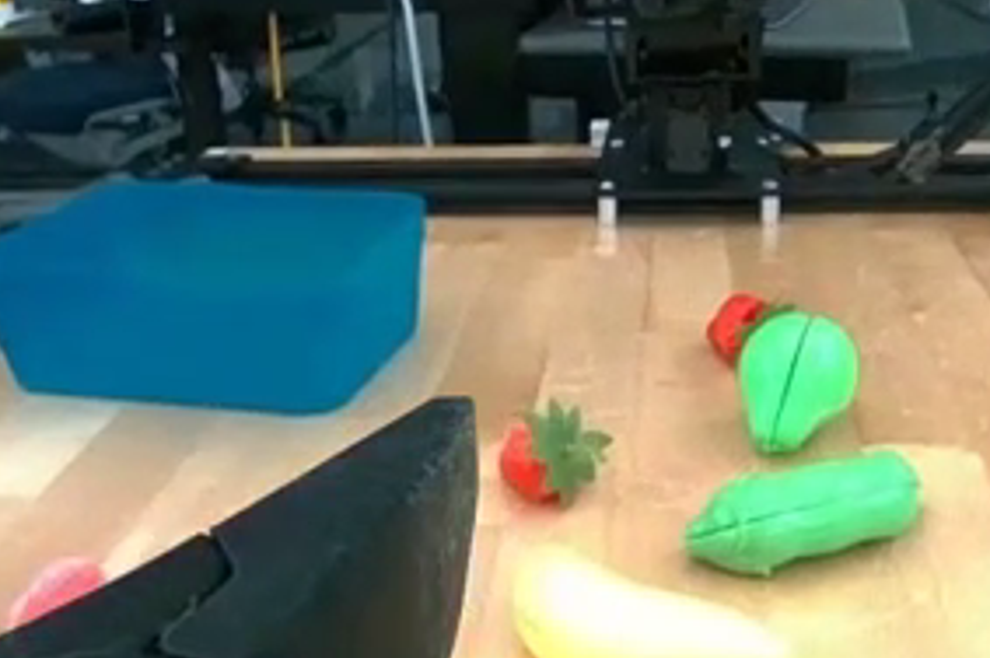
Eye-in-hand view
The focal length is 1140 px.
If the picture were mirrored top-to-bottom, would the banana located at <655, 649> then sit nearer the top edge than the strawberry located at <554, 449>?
Yes

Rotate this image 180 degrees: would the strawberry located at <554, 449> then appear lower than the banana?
Yes

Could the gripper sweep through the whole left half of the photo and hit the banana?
No

